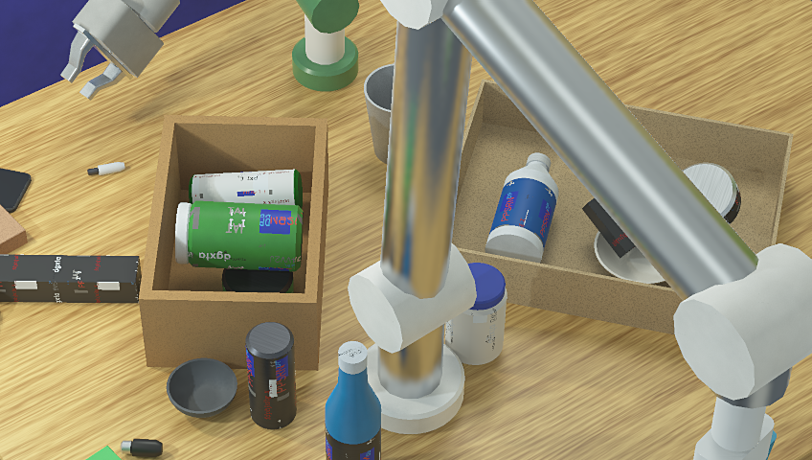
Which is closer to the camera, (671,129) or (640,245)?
(640,245)

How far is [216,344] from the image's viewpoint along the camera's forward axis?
2321 millimetres

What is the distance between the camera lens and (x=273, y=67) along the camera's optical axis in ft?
8.89

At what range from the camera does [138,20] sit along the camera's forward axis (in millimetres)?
2513

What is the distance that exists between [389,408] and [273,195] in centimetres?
32.8

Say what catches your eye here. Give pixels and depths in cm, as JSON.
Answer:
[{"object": "can", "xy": [271, 375], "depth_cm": 221.6}, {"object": "plug", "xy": [142, 448], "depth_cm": 224.9}]

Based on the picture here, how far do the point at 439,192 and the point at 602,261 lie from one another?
0.47m

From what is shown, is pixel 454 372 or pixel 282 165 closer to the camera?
pixel 454 372

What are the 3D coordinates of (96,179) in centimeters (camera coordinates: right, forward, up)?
(-39.4, 256.1, 6.4)

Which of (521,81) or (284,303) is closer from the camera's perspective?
(521,81)

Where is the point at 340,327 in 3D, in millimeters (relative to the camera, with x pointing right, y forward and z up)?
(-78, 2399, -116)

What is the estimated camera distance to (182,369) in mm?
2321

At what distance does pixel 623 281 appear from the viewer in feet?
7.73

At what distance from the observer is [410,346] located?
7.267 ft

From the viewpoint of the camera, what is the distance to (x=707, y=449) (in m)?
1.80

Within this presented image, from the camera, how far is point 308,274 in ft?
7.53

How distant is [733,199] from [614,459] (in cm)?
36.2

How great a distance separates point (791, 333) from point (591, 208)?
0.79 meters
